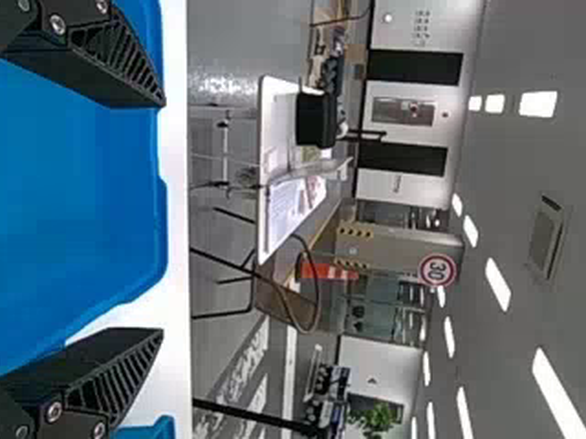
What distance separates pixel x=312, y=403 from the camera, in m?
About 8.159 meters

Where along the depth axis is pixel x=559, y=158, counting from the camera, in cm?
About 391.1 centimeters

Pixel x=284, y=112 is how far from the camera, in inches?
About 54.7 inches

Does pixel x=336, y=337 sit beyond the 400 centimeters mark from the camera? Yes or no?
Yes

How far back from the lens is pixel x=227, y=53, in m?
About 2.641 meters

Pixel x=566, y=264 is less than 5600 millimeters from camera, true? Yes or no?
Yes

